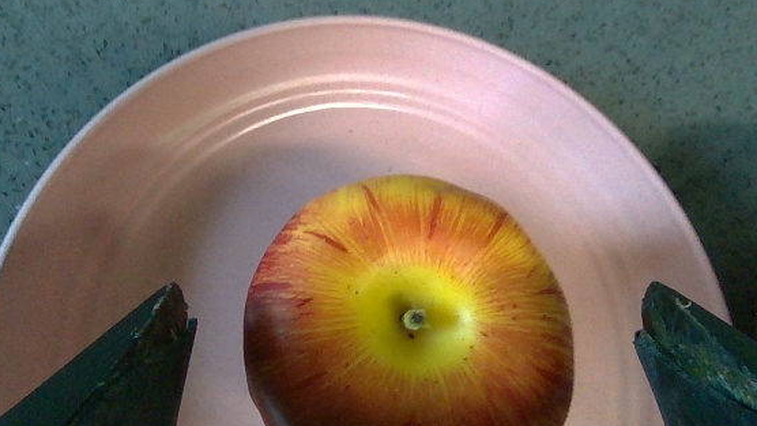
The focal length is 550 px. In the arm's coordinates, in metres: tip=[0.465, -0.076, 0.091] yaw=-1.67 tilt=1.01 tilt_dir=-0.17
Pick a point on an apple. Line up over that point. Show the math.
Apple: at (409, 365)
Going straight down, the gripper lands at: (404, 290)
Gap right in the picture: about 0.000 m
Gap up in the picture: about -0.013 m
Picture right, in the arm's axes = (cos(yaw), sin(yaw)) = (cos(-1.67), sin(-1.67)) = (-0.099, -0.995)
Picture up, in the arm's axes = (-sin(yaw), cos(yaw)) = (0.995, -0.099)
Move = gap right * picture right + gap up * picture up = 0.000 * (-0.099, -0.995) + (-0.013) * (0.995, -0.099) = (-0.013, 0.001) m
New position = tip + move = (0.465, -0.076) + (-0.013, 0.001) = (0.452, -0.075) m
Length of the move = sqrt((-0.013)^2 + 0.001^2) = 0.013 m
Already lined up (within 0.02 m)? 0.013 < 0.02, so yes
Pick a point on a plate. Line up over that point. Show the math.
Plate: at (183, 178)
Going straight down, the gripper lands at: (404, 290)
Gap right in the picture: about -0.055 m
Gap up in the picture: about 0.047 m
Picture right, in the arm's axes = (cos(yaw), sin(yaw)) = (cos(-1.67), sin(-1.67)) = (-0.099, -0.995)
Picture up, in the arm's axes = (-sin(yaw), cos(yaw)) = (0.995, -0.099)
Move = gap right * picture right + gap up * picture up = -0.055 * (-0.099, -0.995) + 0.047 * (0.995, -0.099) = (0.052, 0.050) m
New position = tip + move = (0.465, -0.076) + (0.052, 0.050) = (0.517, -0.026) m
Length of the move = sqrt(0.052^2 + 0.050^2) = 0.072 m
Already lined up (within 0.02 m)? 0.072 >= 0.02, so no
